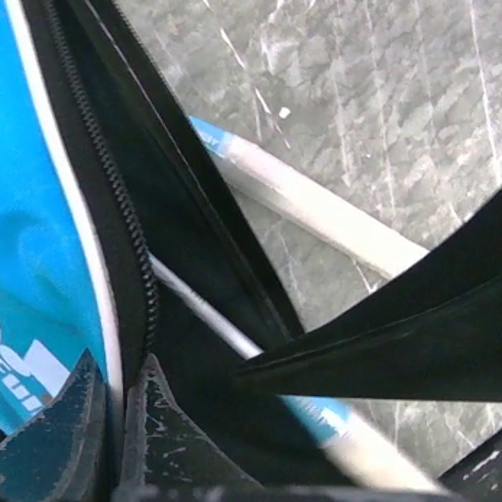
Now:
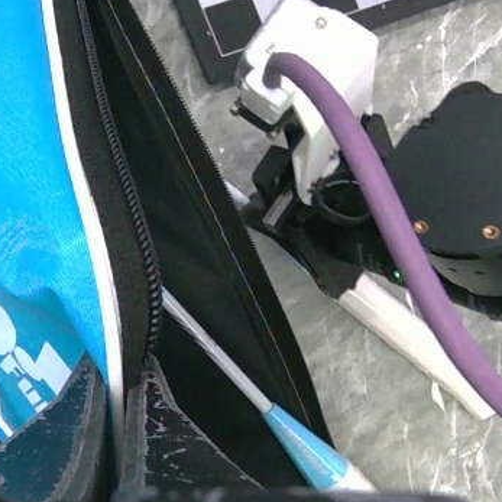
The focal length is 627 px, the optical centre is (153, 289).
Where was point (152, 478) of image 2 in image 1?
on the gripper
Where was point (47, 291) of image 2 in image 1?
moved
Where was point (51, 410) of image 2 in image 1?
on the gripper
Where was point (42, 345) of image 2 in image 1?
moved
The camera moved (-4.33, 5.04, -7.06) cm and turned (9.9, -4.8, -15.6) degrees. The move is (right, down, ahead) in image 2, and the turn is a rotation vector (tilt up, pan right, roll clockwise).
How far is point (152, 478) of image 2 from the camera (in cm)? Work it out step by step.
Same point in image 1: it moves with the camera, so can't triangulate
Depth ≈ 7.6 cm
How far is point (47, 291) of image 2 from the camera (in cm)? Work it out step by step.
Same point in image 1: it moved, so can't triangulate
Depth ≈ 14.5 cm
